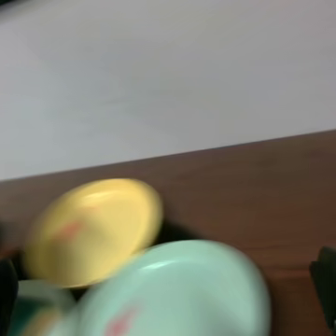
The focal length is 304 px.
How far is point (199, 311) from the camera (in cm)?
27.7
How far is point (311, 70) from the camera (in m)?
0.52
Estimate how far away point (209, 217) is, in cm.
43.1
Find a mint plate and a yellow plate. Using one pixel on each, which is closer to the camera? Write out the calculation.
Mint plate: pixel (182, 286), depth ≈ 30.9 cm
Yellow plate: pixel (94, 229), depth ≈ 43.5 cm
Depths: 30.9 < 43.5
Closer to the camera: mint plate
